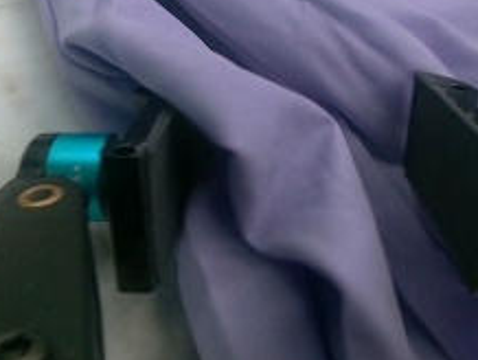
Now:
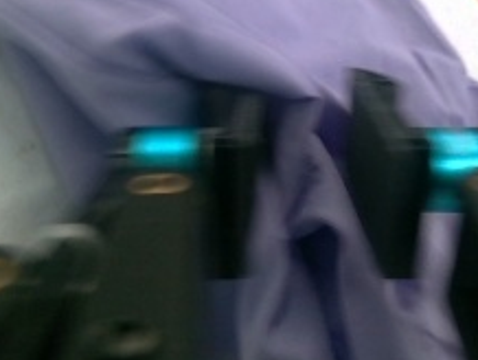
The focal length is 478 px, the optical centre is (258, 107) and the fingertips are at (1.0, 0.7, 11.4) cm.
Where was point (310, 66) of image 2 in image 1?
[441, 10]
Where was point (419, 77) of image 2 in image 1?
out of view
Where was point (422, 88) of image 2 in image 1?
out of view
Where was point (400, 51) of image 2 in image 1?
out of view
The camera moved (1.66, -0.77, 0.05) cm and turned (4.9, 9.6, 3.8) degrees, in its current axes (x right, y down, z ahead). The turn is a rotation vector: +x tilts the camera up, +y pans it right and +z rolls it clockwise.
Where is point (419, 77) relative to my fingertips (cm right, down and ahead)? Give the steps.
Match in image 1: out of view, so can't triangulate
Depth: about 19.0 cm
Right of the camera = (x - centre x) * depth / focal length = (419 - 258) * 19.0 / 478 = 6.4 cm
Down from the camera = (y - centre y) * depth / focal length = (77 - 107) * 19.0 / 478 = -1.2 cm
Offset = (right, down, depth) - fingertips = (6.4, -1.2, 19.0) - (1.0, 0.7, 11.4) = (5.4, -1.9, 7.6) cm
Would closing now pinch that exact spot? no
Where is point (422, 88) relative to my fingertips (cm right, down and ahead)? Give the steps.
Match in image 1: out of view, so can't triangulate
Depth: about 18.6 cm
Right of the camera = (x - centre x) * depth / focal length = (422 - 258) * 18.6 / 478 = 6.4 cm
Down from the camera = (y - centre y) * depth / focal length = (88 - 107) * 18.6 / 478 = -0.7 cm
Offset = (right, down, depth) - fingertips = (6.4, -0.7, 18.6) - (1.0, 0.7, 11.4) = (5.4, -1.4, 7.2) cm
Would closing now pinch that exact spot? no
